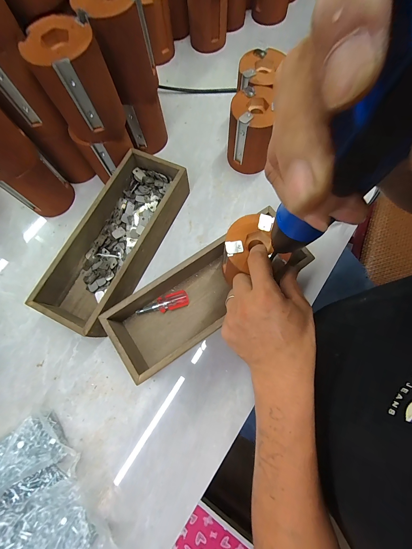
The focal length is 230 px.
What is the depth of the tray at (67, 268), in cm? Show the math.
Opposite edges: (168, 160), (63, 326)
Physical size across the line of sight ≈ 30.7 cm
Size in pixels = √((168 − 63)² + (326 − 160)²) = 196 px
Distance = focal length × physical size ÷ size in pixels = 230 × 30.7 ÷ 196 = 36.0 cm
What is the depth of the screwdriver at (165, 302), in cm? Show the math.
Opposite edges: (135, 313), (188, 296)
Physical size across the line of sight ≈ 8.4 cm
Size in pixels = √((188 − 135)² + (313 − 296)²) = 56 px
Distance = focal length × physical size ÷ size in pixels = 230 × 8.4 ÷ 56 = 34.5 cm
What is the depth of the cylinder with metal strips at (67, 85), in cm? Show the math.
Opposite edges: (40, 18), (120, 136)
Physical size across the line of sight ≈ 18.4 cm
Size in pixels = √((120 − 40)² + (136 − 18)²) = 143 px
Distance = focal length × physical size ÷ size in pixels = 230 × 18.4 ÷ 143 = 29.6 cm
